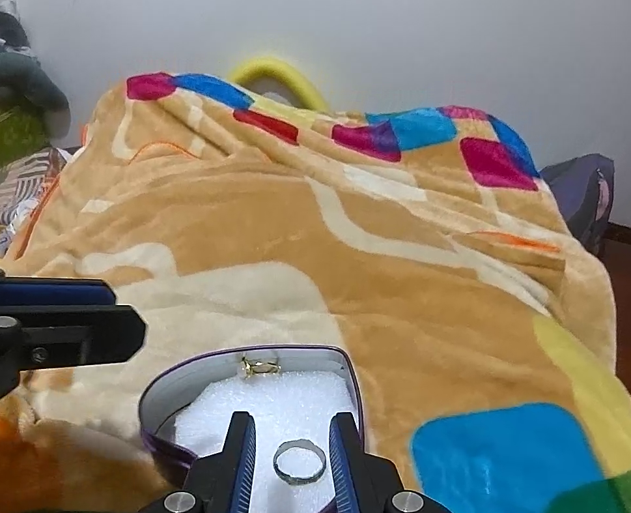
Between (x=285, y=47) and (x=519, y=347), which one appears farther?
(x=285, y=47)

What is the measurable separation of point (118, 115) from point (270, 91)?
2.699 feet

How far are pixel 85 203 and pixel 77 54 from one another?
50.73 inches

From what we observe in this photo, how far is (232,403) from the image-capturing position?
0.173m

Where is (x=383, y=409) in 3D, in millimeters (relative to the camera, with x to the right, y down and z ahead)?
(35, 76, 191)

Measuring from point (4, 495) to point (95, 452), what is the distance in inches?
2.25

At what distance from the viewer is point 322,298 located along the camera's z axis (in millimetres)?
257

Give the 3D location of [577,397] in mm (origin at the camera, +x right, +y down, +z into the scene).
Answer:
(156, 74, 189)

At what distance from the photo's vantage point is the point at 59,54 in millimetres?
1274

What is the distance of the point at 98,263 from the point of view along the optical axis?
11.18 inches

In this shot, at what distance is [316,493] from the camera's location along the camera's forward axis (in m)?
0.132

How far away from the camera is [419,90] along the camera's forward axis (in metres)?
1.249

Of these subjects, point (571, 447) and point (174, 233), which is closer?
point (571, 447)

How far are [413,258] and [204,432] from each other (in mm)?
190

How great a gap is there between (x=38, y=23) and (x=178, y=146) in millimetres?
1429

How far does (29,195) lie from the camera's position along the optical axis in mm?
814

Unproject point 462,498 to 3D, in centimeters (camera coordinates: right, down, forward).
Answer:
(6.8, 10.3, 14.6)

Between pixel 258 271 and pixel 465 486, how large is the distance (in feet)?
0.597

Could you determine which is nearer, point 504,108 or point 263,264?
point 263,264

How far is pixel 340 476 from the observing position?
0.090m

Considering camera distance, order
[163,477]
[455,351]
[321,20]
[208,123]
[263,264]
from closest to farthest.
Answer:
1. [163,477]
2. [455,351]
3. [263,264]
4. [208,123]
5. [321,20]

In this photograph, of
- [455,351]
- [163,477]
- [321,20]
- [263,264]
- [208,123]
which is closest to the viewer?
[163,477]

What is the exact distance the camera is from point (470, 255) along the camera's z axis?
1.064 feet
